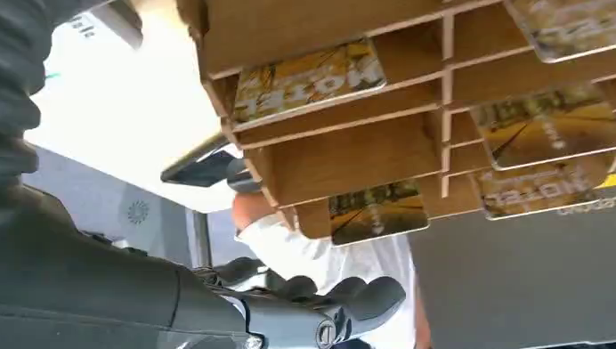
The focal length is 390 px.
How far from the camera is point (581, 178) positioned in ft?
0.682

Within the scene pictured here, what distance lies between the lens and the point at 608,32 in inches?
5.06

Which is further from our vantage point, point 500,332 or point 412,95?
point 500,332

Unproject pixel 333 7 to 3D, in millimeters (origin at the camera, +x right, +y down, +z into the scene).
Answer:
(10, -69, 162)

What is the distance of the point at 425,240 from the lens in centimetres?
40.7

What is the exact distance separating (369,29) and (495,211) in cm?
12.2

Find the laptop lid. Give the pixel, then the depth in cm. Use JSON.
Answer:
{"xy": [545, 275], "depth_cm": 36.5}

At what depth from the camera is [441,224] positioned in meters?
0.409

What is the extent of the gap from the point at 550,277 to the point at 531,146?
0.842 feet

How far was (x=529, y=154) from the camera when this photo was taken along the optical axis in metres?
0.170

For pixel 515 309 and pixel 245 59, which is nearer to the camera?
pixel 245 59

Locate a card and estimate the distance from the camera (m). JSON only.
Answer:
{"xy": [309, 80], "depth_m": 0.143}

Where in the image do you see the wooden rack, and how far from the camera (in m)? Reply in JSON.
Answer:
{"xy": [350, 154], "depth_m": 0.246}

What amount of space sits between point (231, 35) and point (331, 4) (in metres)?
0.045

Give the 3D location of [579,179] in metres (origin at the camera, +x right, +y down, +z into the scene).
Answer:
(0.145, 0.003, 0.208)

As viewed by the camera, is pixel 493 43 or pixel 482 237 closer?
pixel 493 43

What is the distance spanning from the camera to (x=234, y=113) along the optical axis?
0.468ft

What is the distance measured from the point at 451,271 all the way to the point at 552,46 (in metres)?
0.299

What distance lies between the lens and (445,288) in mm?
381

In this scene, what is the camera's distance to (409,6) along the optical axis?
0.155 m
